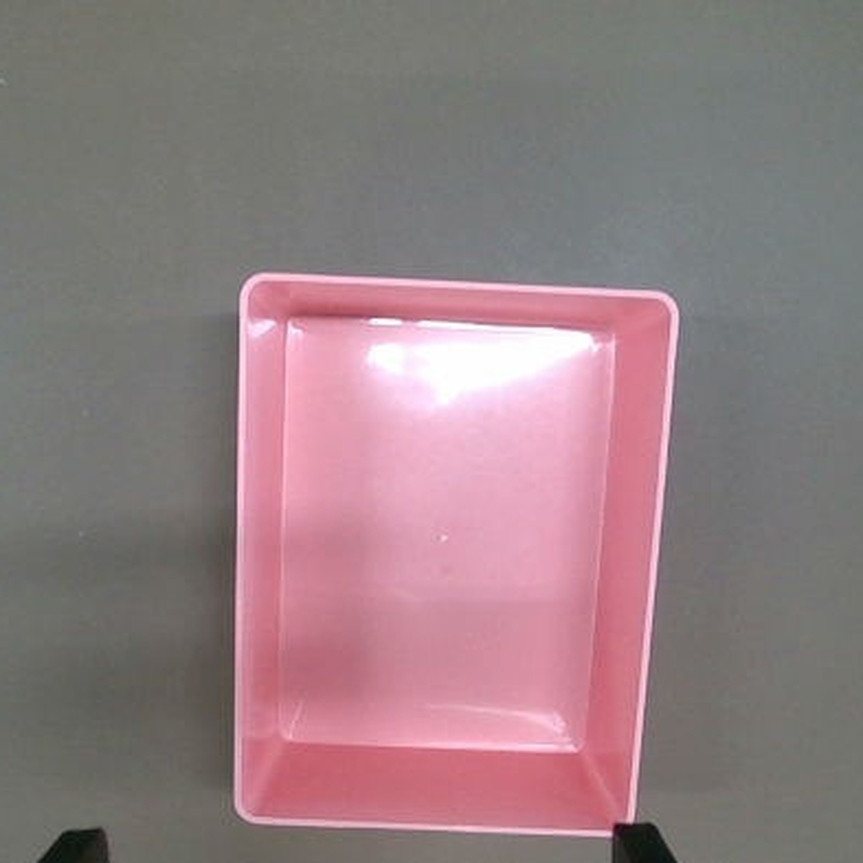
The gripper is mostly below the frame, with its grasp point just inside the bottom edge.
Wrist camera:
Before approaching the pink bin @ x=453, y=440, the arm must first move 3.8 cm to the right and 7.2 cm up.
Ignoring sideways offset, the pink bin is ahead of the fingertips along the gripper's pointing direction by 42.0 cm.
